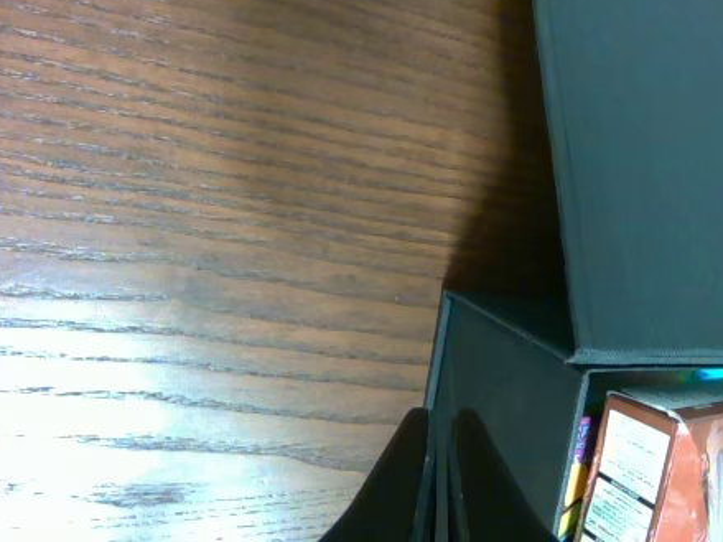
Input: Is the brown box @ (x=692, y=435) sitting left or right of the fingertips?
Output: Right, that's it.
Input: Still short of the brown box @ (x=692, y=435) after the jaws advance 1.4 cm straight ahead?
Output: yep
